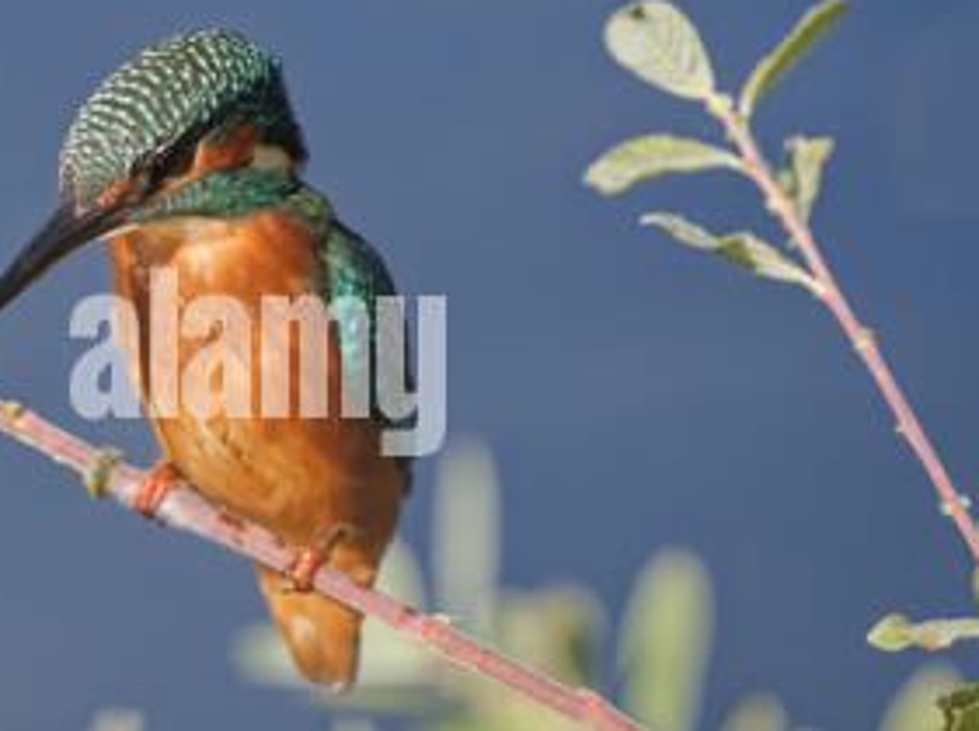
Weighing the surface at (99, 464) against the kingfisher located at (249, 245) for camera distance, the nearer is the surface at (99, 464).
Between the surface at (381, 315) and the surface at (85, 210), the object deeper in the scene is the surface at (381, 315).
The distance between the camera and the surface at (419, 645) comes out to 31 cm.
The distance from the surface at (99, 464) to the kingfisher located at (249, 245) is 21 cm.
